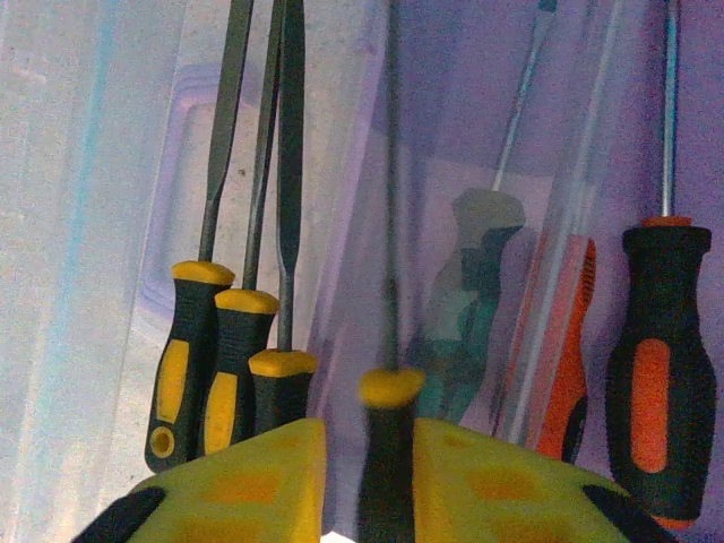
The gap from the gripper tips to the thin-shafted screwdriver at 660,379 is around 10.0 centimetres.
